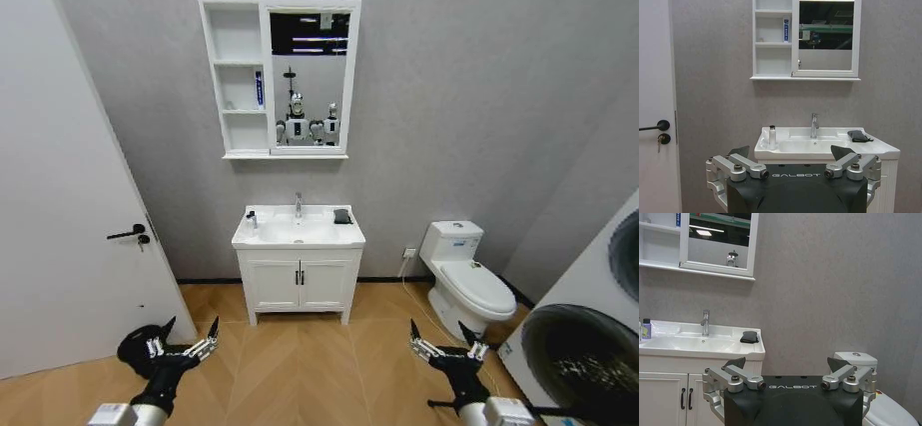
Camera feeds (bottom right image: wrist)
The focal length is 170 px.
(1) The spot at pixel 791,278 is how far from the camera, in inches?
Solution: ~52.0 in
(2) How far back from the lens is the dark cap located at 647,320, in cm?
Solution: ~99.0 cm
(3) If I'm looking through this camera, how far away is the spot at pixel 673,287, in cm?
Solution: ~120.0 cm
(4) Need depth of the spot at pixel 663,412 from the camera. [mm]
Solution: ~889 mm
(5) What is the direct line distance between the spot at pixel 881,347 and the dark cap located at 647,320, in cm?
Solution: ~181.8 cm
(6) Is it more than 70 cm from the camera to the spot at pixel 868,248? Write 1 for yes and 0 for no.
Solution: 1
